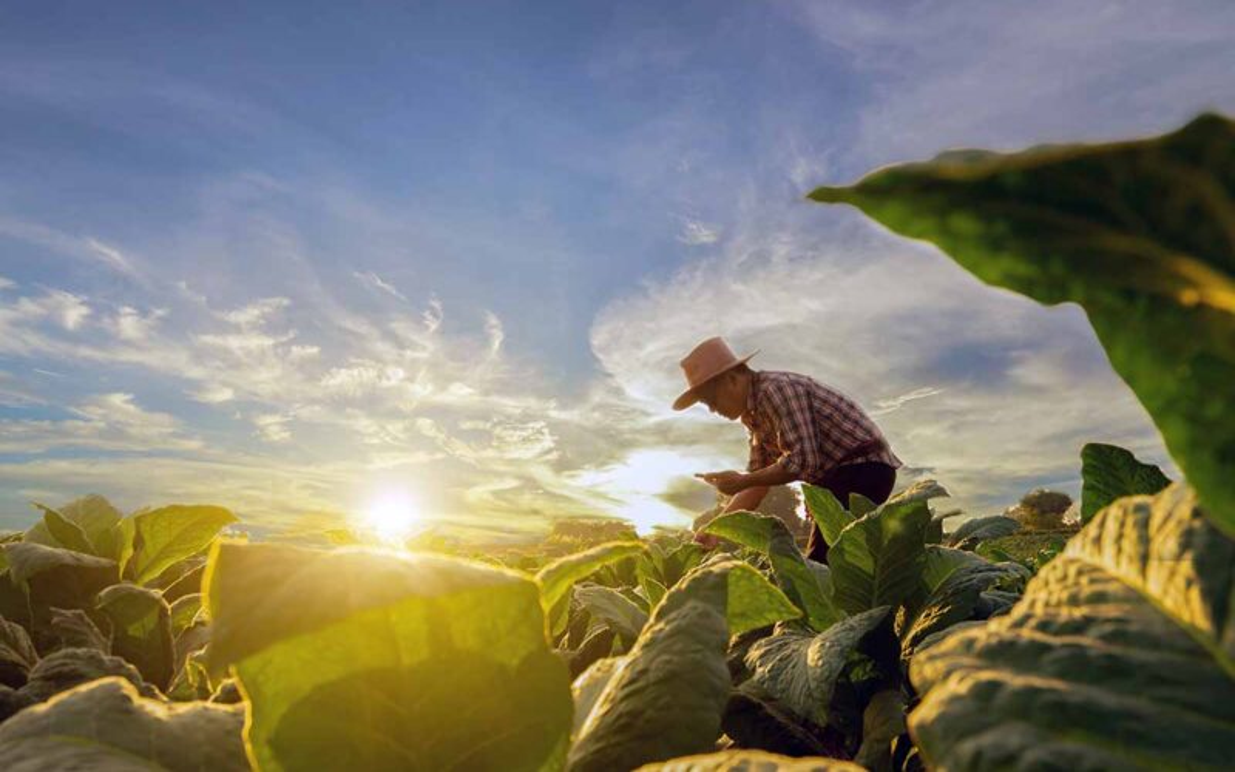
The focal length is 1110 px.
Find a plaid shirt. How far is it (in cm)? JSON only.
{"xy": [808, 426], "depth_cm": 388.6}
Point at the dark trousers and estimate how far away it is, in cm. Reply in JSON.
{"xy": [848, 484], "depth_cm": 372.9}
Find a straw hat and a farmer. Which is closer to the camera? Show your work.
Straw hat: pixel (706, 368), depth ≈ 450.4 cm
Farmer: pixel (789, 433), depth ≈ 388.4 cm
Comparison: 388.4 < 450.4
Answer: farmer
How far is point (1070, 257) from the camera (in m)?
1.18
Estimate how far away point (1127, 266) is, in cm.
117.7
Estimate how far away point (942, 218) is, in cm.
118.3
